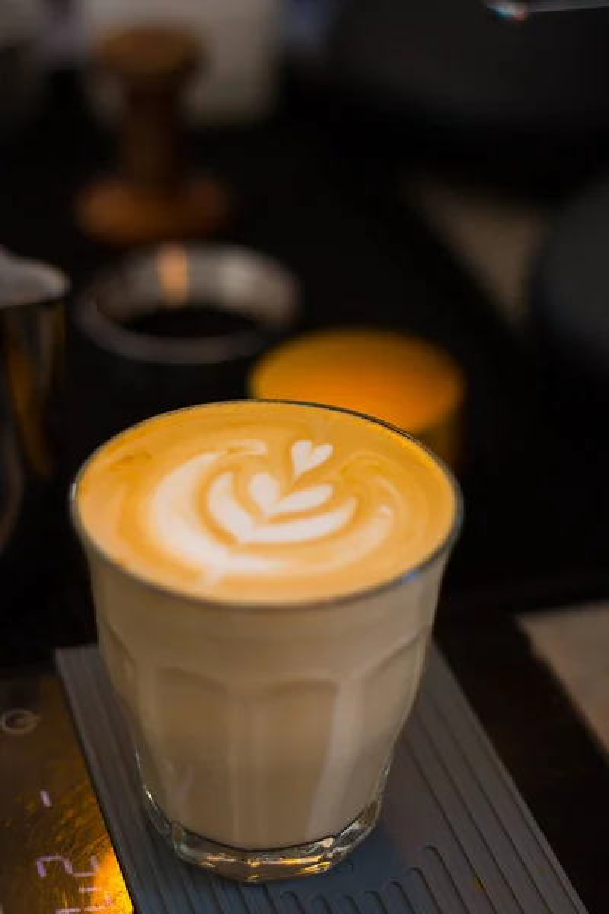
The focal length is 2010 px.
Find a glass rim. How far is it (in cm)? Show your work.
Position in the image: (273, 605)
Edge pixels: (72, 520), (462, 523)
Apparent size = sqrt((462 - 72)**2 + (523 - 520)**2) = 390 px
Actual size ~ 7.9 cm
Distance = focal length * actual size / apparent size = 2010 * 7.9 / 390 = 40.7 cm
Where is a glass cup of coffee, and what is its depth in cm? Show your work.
Position in the image: (264, 620)
Edge pixels: (264, 401), (264, 876)
Apparent size = 876 - 401 = 475 px
Actual size ~ 10.1 cm
Distance = focal length * actual size / apparent size = 2010 * 10.1 / 475 = 42.7 cm
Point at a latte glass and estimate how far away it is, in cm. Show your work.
Position in the image: (264, 709)
Edge pixels: (127, 718), (414, 695)
Apparent size = sqrt((414 - 127)**2 + (718 - 695)**2) = 288 px
Actual size ~ 6.1 cm
Distance = focal length * actual size / apparent size = 2010 * 6.1 / 288 = 42.6 cm
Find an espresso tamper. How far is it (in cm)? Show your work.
Position in the image: (151, 147)
Edge pixels: (148, 28), (153, 239)
Apparent size = sqrt((153 - 148)**2 + (239 - 28)**2) = 211 px
Actual size ~ 8.2 cm
Distance = focal length * actual size / apparent size = 2010 * 8.2 / 211 = 78.1 cm
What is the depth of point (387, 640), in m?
0.415
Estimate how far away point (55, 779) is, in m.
0.474
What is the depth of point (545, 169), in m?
0.842
